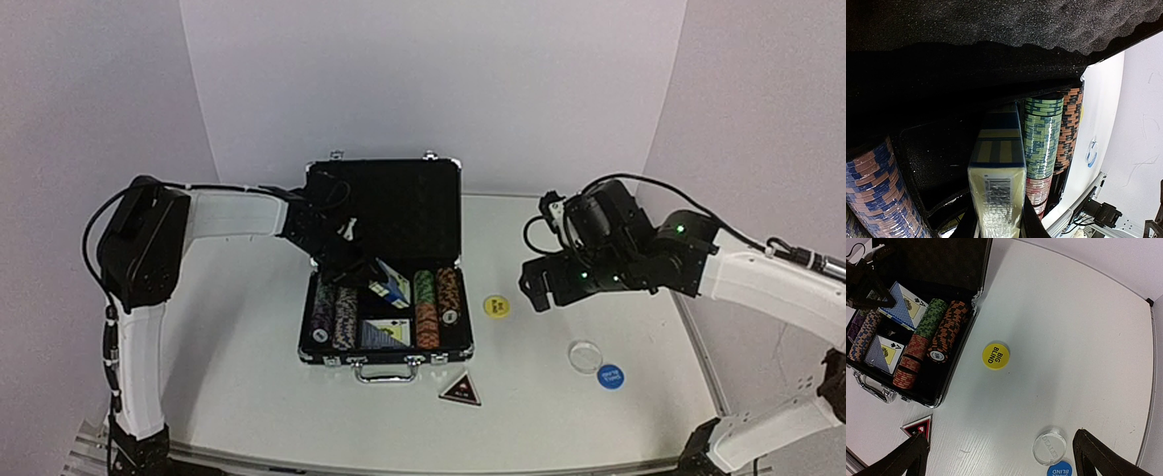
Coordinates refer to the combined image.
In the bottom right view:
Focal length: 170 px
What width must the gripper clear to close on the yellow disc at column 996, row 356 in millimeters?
49 millimeters.
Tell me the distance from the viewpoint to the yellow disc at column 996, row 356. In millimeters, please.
314 millimeters.
